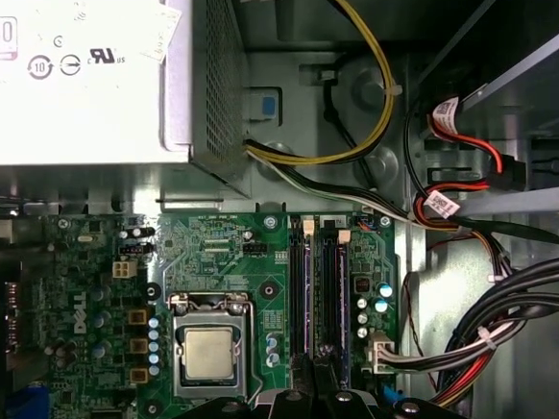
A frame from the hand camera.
Determine whether the silver power supply at (79, 72) is located at a distance greater than 6 cm from the camera. Yes or no?
Yes

Could you estimate how far point (407, 409) is from the camera, in cm? Tell me briefly.
Maybe 10.1 cm.

what is distance of the processor at (210, 353) to the camera
Measure in cm. Answer in a sentence.
The processor at (210, 353) sits about 23.5 cm away.

How much is the distance from the processor at (210, 353) to the silver power supply at (79, 72), in cm? Answer in a sentence.
It's about 18.2 cm.

